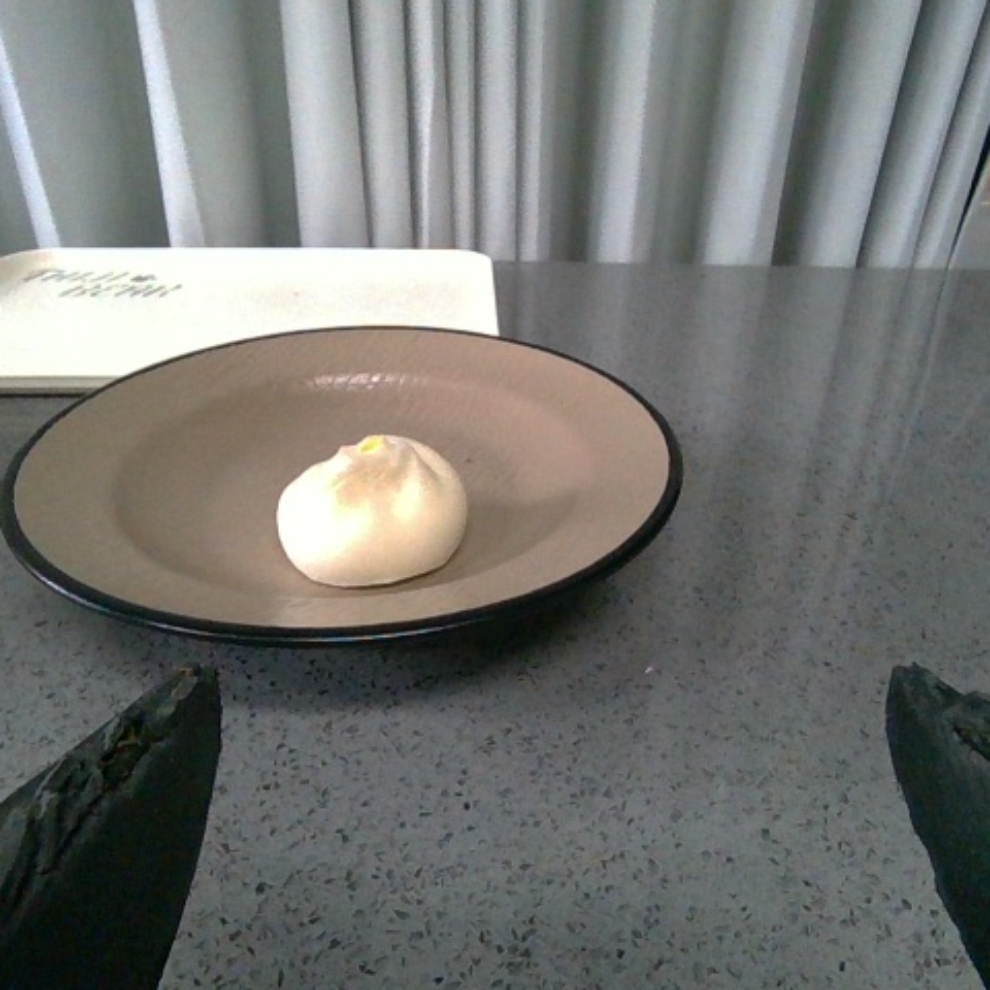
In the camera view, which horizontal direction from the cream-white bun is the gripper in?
right
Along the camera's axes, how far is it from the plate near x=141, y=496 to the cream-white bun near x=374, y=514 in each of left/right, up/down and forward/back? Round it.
3 inches right, then 0 inches down, then 2 inches back
